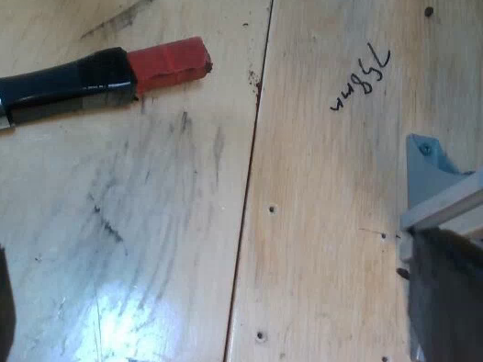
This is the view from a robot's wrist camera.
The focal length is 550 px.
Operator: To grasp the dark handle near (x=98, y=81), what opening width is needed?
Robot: 25 millimeters
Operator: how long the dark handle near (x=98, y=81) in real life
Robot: 71 millimeters
